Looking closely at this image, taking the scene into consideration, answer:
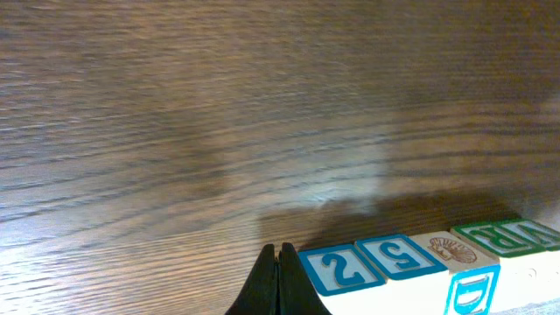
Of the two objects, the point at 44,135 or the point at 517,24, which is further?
the point at 517,24

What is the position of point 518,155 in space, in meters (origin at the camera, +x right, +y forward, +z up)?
(0.133, 0.156, 0.002)

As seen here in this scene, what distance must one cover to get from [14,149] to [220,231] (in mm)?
74

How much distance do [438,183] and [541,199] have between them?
0.277ft

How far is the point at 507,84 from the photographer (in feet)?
0.465

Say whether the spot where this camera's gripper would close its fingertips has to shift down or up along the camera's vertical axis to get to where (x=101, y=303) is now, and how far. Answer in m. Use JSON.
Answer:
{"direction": "down", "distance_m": 0.023}

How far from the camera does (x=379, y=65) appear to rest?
11.9 cm

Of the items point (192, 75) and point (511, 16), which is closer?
point (192, 75)

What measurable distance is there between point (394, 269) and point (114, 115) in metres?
0.121

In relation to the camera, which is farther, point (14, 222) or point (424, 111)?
point (424, 111)

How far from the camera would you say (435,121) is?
0.440 feet

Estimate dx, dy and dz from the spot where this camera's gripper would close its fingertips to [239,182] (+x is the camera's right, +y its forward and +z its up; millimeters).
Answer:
(-15, 19, 24)

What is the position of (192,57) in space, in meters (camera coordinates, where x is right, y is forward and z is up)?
(-0.030, 0.098, 0.035)

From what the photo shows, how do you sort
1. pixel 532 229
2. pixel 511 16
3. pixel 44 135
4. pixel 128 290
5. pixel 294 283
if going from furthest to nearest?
pixel 532 229 → pixel 511 16 → pixel 128 290 → pixel 44 135 → pixel 294 283

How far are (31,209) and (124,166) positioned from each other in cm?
3.3

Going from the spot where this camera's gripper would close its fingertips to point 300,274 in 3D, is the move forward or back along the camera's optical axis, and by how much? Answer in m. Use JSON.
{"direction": "back", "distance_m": 0.022}

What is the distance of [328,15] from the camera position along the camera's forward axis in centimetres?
10.8

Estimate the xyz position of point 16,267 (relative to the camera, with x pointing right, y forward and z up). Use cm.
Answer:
(-9.3, 9.9, -3.8)

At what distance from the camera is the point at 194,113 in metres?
0.103

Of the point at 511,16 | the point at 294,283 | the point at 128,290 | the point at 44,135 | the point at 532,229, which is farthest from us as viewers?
the point at 532,229

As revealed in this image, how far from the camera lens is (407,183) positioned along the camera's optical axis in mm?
139

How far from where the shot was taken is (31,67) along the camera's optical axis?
8.7 centimetres

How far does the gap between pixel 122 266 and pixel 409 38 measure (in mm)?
149

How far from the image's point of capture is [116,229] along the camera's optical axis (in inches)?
4.14

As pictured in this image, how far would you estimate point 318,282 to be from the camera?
0.110 metres

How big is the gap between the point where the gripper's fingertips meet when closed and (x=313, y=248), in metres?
0.041

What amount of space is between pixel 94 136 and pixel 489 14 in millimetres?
172
